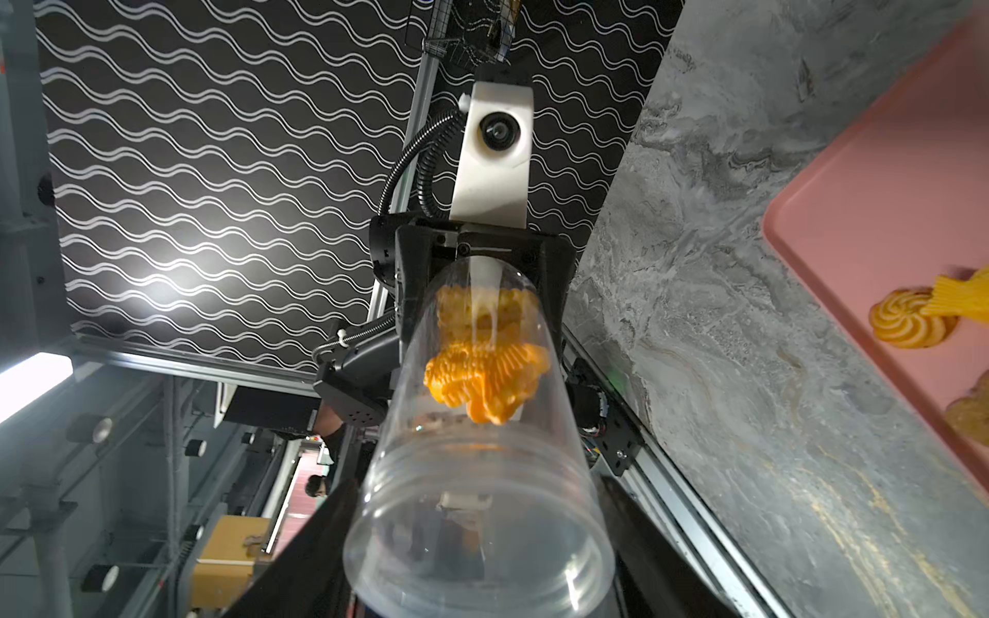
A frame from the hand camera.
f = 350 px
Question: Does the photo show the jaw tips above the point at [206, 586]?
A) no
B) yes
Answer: B)

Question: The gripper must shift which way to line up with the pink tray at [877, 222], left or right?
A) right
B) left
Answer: A)

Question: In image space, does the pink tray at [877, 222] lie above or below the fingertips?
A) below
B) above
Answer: B)

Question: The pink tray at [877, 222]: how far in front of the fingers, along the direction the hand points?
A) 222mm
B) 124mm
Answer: A)

